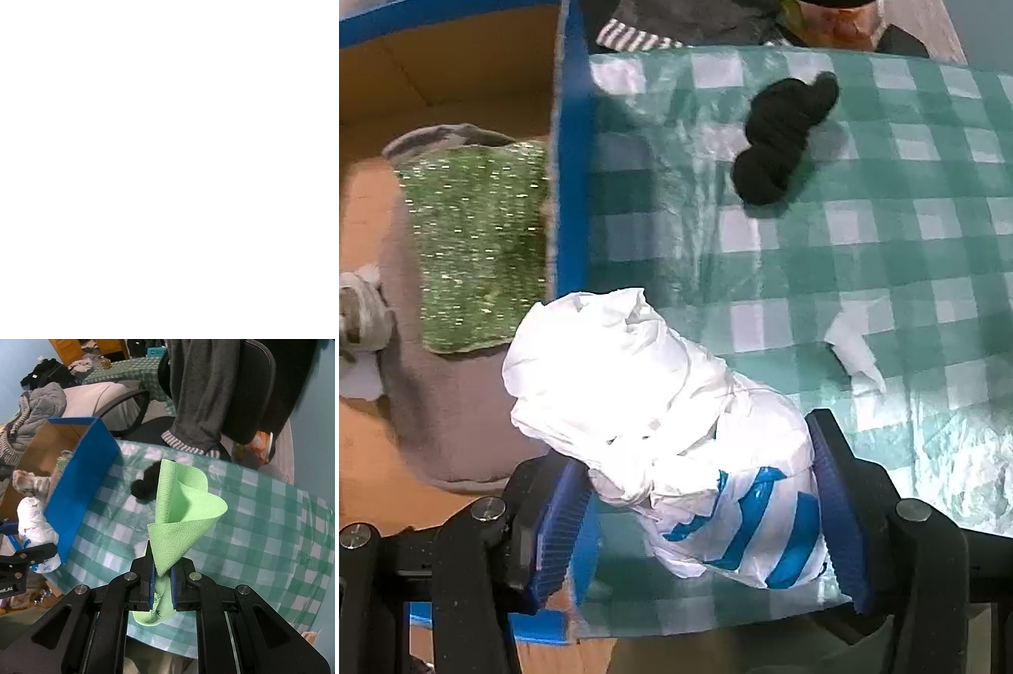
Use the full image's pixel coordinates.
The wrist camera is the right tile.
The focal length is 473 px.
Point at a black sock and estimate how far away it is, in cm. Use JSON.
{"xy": [781, 138], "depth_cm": 26.6}
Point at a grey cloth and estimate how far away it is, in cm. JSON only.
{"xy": [455, 416], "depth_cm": 23.0}
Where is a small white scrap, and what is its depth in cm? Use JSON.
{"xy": [855, 350], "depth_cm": 26.8}
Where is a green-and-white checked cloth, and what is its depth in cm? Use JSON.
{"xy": [931, 207], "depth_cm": 30.4}
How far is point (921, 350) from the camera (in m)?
0.29
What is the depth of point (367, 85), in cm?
24.3
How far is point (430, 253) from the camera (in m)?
0.22
